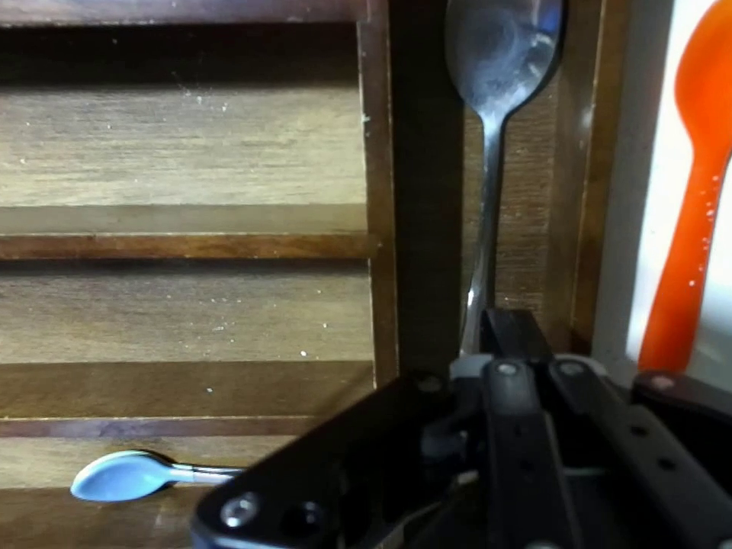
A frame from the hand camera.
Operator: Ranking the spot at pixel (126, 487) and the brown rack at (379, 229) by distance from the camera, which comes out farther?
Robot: The spot at pixel (126, 487) is the more distant one.
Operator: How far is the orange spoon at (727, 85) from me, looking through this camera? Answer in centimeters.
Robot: 19.8 centimeters.
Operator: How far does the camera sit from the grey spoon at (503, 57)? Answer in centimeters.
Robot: 19.6 centimeters from the camera.
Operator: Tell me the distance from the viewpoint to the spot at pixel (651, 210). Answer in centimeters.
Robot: Approximately 22.4 centimeters.
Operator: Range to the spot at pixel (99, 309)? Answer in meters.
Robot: Roughly 0.253 meters.
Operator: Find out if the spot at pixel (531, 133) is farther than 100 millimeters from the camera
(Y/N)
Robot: Y
